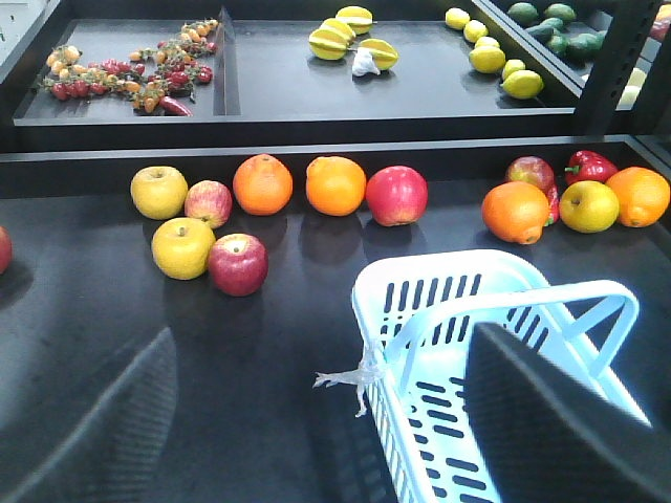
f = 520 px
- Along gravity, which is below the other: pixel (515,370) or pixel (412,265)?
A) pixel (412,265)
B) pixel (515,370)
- A
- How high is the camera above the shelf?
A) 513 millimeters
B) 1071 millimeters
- A
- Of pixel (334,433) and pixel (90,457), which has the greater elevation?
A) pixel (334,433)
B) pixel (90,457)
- B
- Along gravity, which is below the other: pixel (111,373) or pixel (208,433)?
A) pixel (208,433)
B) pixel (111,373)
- A
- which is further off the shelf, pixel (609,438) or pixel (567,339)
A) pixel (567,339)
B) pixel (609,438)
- B
